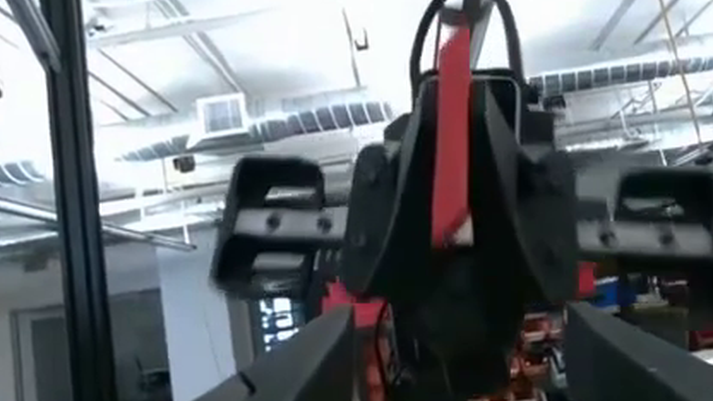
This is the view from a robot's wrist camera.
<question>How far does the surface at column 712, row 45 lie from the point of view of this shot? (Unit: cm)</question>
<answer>about 391.2 centimetres</answer>
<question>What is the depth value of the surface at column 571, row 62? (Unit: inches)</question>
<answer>about 160.4 inches</answer>
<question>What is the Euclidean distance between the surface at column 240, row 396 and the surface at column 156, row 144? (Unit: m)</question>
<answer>about 4.303 metres</answer>
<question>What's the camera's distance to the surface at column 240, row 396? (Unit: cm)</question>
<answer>about 6.7 centimetres</answer>
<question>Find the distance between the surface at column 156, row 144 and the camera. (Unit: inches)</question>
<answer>about 162.0 inches</answer>
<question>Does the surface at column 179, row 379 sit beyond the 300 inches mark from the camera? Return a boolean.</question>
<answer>false</answer>
